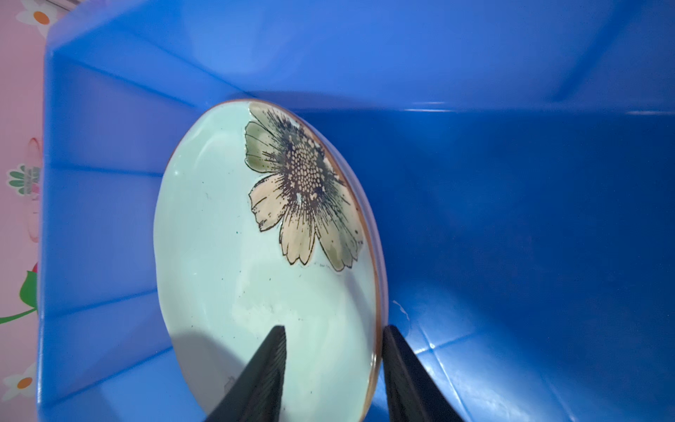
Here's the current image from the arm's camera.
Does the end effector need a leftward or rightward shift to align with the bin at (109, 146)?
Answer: With respect to the fingers, the bin at (109, 146) is located on the left.
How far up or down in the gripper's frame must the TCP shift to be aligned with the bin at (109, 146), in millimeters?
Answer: For the arm to point straight at the bin at (109, 146), its up/down shift in the tool frame is 47 millimeters up.
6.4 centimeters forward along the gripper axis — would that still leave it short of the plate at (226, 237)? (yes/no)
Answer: Yes
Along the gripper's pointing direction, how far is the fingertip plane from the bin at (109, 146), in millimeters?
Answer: Along where the gripper points, the separation between its tips and the bin at (109, 146) is 107 millimeters.
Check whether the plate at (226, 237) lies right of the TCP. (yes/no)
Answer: No
